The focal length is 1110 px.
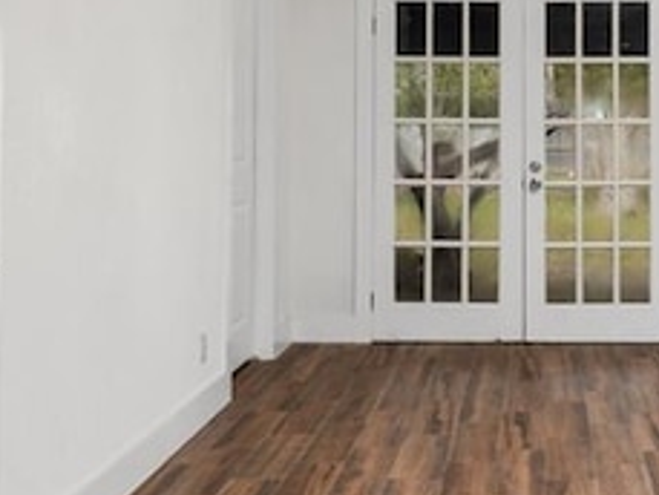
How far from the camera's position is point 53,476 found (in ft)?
11.3

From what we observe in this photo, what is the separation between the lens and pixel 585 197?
612 cm

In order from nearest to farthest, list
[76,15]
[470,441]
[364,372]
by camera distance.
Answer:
[76,15] < [470,441] < [364,372]

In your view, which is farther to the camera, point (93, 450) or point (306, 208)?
point (306, 208)

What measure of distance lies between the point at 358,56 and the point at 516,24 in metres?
0.91

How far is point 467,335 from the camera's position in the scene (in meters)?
6.29

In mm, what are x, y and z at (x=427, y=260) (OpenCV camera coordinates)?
(557, 72, 6304)

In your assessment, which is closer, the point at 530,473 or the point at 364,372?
the point at 530,473

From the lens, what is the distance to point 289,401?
517cm

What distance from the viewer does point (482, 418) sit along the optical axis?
15.6 feet

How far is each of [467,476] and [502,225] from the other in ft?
8.00

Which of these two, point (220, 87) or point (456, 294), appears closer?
point (220, 87)

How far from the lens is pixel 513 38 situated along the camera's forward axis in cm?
606

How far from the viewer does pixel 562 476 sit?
12.9ft

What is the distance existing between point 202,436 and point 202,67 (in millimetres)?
1474

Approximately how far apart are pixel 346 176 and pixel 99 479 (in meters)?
2.88

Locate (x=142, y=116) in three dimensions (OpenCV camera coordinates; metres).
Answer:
(-0.63, -0.46, 4.01)

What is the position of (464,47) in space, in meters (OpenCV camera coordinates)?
(0.75, -1.12, 6.13)

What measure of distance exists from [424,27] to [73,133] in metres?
3.11

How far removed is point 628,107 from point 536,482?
9.15 ft

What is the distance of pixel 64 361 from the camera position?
348cm

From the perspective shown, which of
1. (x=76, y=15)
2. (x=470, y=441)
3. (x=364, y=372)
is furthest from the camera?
(x=364, y=372)

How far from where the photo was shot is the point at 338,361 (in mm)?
5950
